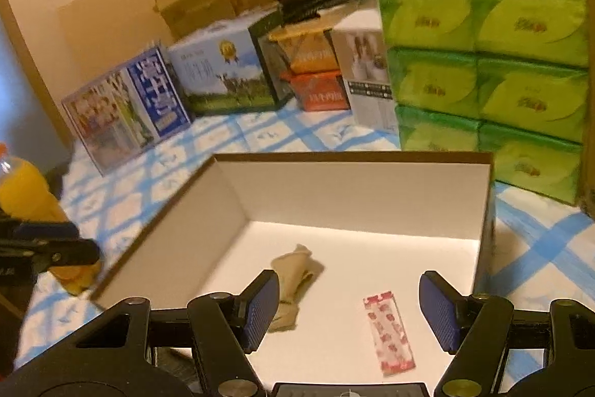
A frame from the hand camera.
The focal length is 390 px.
Suppose the camera faces due south. Is the orange drink bottle seen at x=28, y=196 on the west or east side of the flat pink-and-white patterned packet seen at x=389, y=332?
east

To make the orange drink bottle seen at x=28, y=196 bump the flat pink-and-white patterned packet seen at x=389, y=332 by a sideways shove, should the shove go rightward or leftward, as the camera sees it?
rightward

